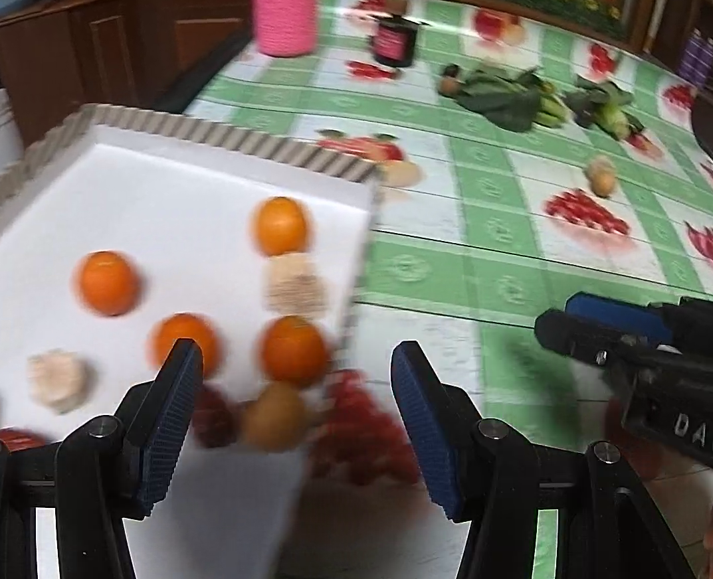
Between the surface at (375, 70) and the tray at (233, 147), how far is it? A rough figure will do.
268 millimetres
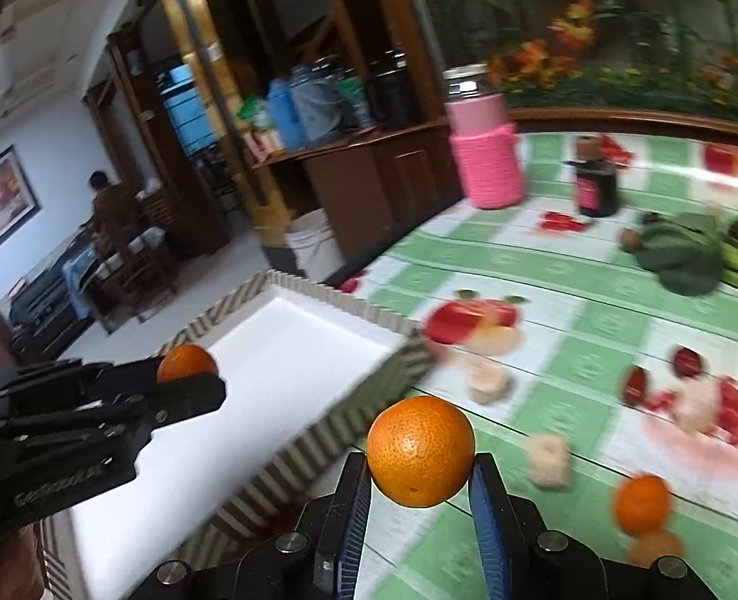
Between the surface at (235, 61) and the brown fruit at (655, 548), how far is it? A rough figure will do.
2297 millimetres
